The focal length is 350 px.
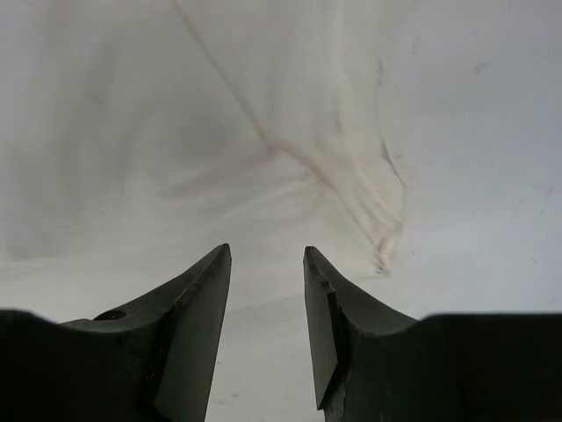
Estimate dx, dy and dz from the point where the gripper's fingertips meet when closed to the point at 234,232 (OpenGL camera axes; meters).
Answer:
(-0.026, 0.005, -0.085)

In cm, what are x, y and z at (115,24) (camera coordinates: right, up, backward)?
(-8.2, 9.5, -16.8)

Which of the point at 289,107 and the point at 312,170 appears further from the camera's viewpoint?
the point at 312,170

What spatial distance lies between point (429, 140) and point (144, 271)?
8.36 inches

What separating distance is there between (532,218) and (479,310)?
0.317ft

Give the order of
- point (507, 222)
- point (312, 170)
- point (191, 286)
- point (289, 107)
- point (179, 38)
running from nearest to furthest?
point (191, 286)
point (179, 38)
point (289, 107)
point (312, 170)
point (507, 222)

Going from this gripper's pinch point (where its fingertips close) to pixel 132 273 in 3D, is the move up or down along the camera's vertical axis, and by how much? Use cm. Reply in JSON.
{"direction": "down", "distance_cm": 2.3}

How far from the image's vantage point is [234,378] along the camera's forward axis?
30.7 cm

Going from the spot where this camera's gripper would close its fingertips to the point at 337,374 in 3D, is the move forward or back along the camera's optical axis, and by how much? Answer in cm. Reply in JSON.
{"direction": "back", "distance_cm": 7.6}

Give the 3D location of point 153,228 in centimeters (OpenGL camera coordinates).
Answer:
(-8.4, -0.8, -22.4)

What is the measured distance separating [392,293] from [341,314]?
0.223 meters

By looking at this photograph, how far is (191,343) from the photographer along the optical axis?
87mm

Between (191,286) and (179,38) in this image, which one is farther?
(179,38)

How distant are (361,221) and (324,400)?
0.166 metres

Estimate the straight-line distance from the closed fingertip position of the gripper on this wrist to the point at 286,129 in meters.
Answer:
0.090

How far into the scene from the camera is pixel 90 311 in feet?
0.815

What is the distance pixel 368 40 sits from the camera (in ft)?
0.622

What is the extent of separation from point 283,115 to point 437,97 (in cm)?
9.7

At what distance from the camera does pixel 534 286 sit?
0.307m

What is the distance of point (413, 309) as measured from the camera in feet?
0.977

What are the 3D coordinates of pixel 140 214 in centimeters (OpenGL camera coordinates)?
(-8.9, 0.1, -21.8)

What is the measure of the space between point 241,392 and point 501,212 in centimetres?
27.2

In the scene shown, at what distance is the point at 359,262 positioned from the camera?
0.264 meters

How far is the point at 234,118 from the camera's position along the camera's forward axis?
199 millimetres

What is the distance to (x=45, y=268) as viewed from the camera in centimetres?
22.6

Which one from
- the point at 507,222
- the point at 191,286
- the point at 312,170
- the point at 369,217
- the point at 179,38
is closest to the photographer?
the point at 191,286

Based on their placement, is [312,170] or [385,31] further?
[312,170]
